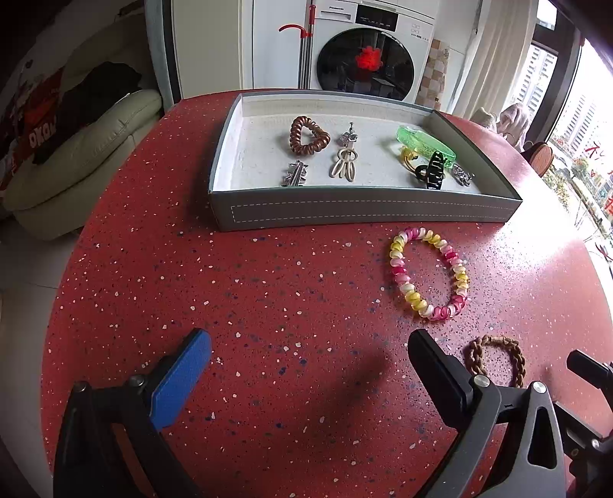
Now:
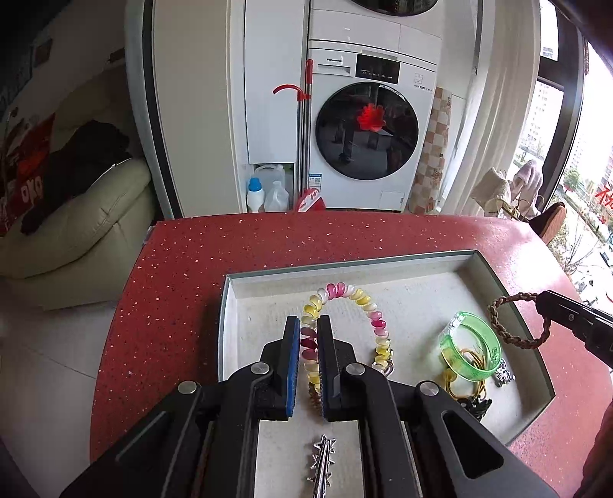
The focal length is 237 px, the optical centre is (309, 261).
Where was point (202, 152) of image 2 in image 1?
[212, 78]
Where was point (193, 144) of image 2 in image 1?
[204, 72]
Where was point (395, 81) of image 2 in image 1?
[392, 29]
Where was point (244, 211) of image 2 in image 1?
hidden
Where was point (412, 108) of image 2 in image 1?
[409, 54]
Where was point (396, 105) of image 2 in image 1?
[393, 49]
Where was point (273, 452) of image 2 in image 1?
[255, 175]
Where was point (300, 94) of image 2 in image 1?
[303, 32]
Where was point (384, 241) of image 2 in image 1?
hidden
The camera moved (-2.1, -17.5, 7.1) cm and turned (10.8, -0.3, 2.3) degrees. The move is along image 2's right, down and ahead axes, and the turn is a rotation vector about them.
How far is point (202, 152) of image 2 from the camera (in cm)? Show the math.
In image 1: (212, 78)
Lens distortion: too large to triangulate
Estimated depth ≈ 69.8 cm
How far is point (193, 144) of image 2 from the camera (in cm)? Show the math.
In image 1: (204, 72)
Lens distortion: too large to triangulate
Estimated depth ≈ 67.4 cm
